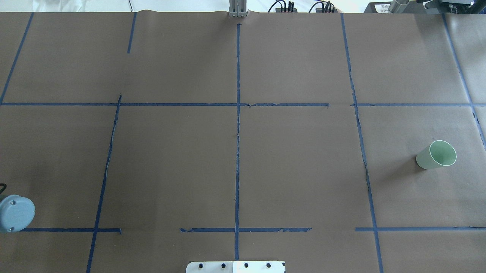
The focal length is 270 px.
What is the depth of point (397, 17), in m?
1.035
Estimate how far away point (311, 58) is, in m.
0.973
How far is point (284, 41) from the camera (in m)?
0.992
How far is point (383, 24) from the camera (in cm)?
102.4
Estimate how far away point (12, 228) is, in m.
0.558
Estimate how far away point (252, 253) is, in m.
0.734
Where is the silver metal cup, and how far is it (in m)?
(396, 6), 1.077 m
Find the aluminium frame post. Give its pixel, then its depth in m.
(237, 8), 0.991 m
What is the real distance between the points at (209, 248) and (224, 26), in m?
0.787
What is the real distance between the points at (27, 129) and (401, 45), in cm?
133.0
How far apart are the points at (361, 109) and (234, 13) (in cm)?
58.3
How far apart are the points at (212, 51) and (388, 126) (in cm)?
66.1
